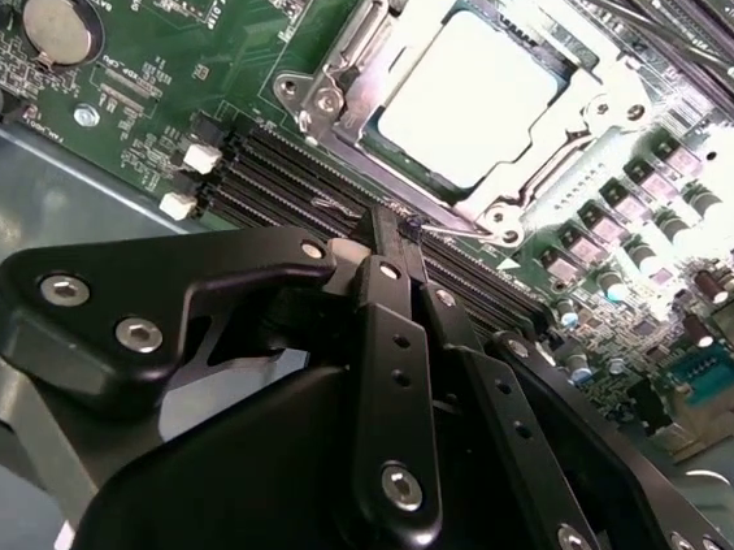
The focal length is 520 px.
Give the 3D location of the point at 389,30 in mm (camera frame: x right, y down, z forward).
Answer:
(6, -69, 144)

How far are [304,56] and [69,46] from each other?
0.233 ft

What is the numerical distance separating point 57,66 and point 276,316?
116mm

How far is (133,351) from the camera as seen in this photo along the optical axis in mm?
67

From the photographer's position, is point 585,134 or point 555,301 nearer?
point 585,134

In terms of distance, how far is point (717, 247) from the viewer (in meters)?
0.191

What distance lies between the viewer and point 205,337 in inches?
3.61

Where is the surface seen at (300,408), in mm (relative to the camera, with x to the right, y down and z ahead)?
(-10, 20, 78)

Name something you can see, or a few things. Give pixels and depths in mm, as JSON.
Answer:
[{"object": "coin battery", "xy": [61, 25], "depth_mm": 146}, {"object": "cpu cover", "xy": [354, 51], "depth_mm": 148}, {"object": "thin metal locking lever", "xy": [456, 230], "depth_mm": 186}]

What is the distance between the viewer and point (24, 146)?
0.166m

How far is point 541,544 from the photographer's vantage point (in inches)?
2.56

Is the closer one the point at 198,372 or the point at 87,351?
the point at 87,351

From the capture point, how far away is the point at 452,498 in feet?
0.245

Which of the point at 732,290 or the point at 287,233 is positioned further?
the point at 732,290

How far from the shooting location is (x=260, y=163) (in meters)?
0.171

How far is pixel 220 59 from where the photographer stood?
15.6cm

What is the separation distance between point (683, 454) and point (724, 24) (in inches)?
6.44

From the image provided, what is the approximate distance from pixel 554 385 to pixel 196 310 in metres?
0.075
